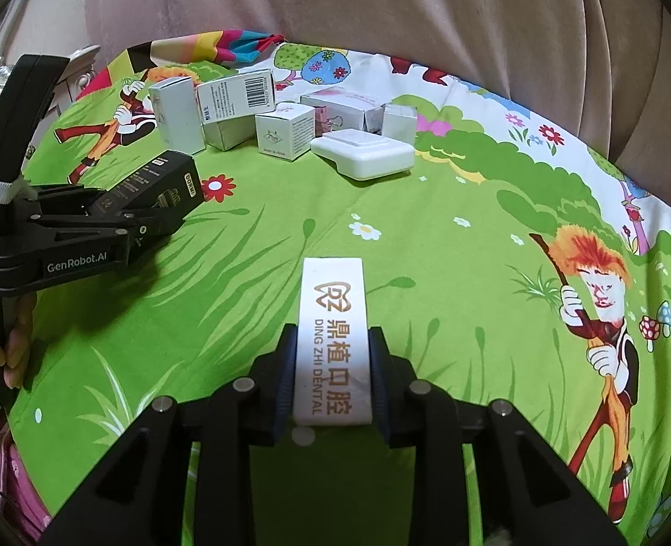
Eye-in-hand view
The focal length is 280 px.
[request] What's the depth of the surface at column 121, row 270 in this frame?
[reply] about 0.150 m
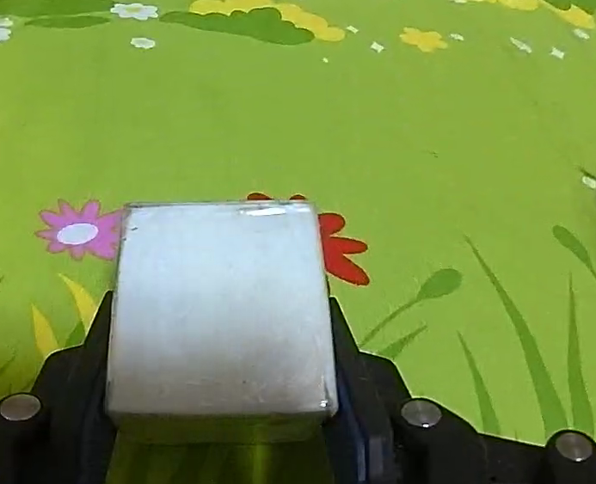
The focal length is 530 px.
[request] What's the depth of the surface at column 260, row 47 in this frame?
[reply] about 0.196 m
